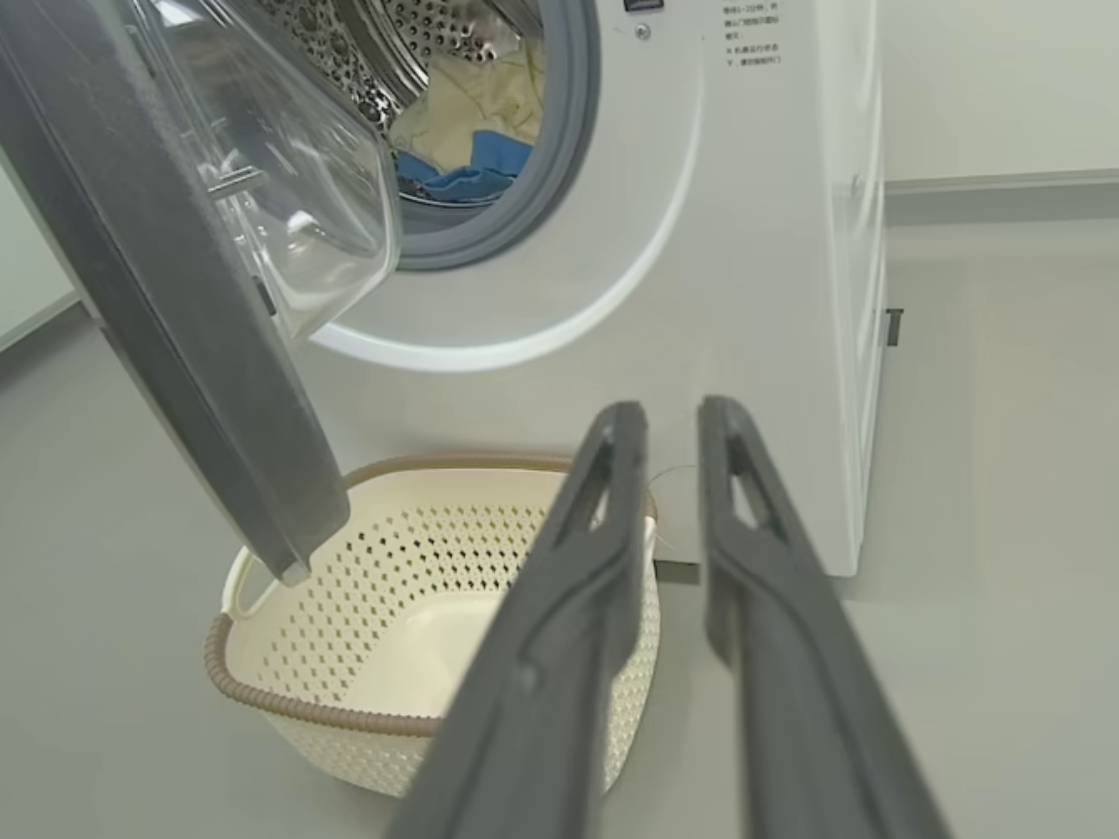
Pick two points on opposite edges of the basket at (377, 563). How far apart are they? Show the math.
Physical size ~ 23.5 cm
Opposite edges: (288, 739), (431, 458)
Apparent size = sqrt((431 - 288)**2 + (739 - 458)**2) = 315 px
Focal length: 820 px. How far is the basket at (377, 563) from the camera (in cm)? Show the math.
Distance from the camera = focal length * physical size / apparent size = 820 * 23.5 / 315 = 61.2 cm
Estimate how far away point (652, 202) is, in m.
0.514
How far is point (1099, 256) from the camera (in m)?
1.042
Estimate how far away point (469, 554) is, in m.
0.704
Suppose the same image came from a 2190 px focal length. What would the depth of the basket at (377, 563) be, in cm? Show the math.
Distance from the camera = focal length * physical size / apparent size = 2190 * 23.5 / 315 = 163.4 cm
